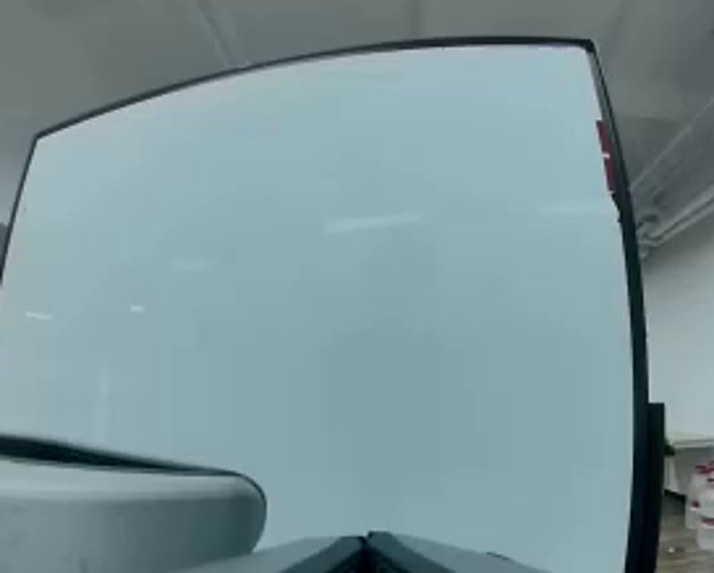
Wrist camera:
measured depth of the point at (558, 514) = 43.0 cm.
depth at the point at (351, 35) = 272.8 cm.
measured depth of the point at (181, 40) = 267.0 cm.
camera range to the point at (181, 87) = 79.2 cm.
